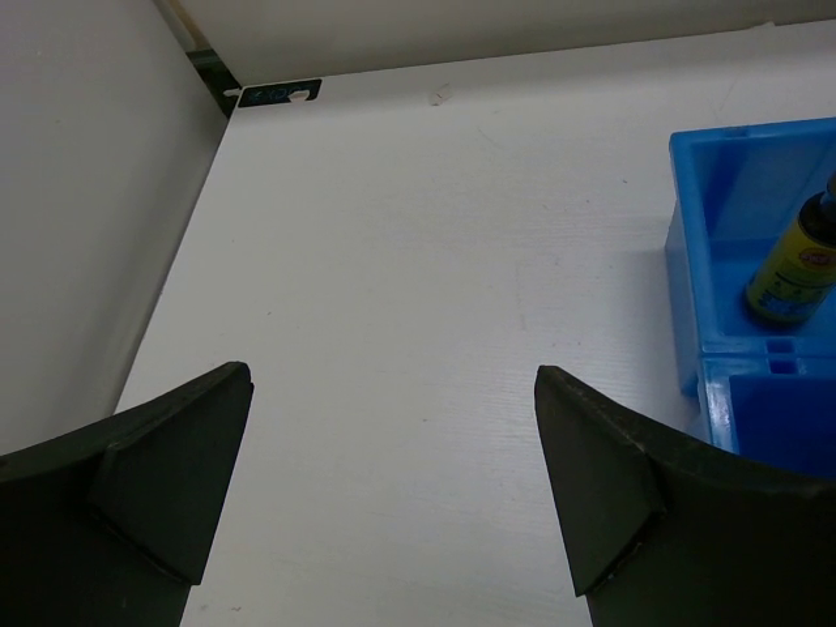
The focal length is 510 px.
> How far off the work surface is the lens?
~38.7 centimetres
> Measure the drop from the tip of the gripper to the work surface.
~25.1 centimetres
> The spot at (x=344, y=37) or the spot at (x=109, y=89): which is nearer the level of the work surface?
the spot at (x=344, y=37)
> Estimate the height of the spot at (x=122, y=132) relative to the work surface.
~8.0 centimetres
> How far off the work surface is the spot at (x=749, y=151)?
~10.0 centimetres
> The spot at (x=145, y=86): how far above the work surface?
~8.1 centimetres
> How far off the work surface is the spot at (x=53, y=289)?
~7.3 centimetres
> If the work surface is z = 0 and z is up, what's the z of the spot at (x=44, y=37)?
~18.2 centimetres
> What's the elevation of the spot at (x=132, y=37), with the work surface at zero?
~11.7 centimetres
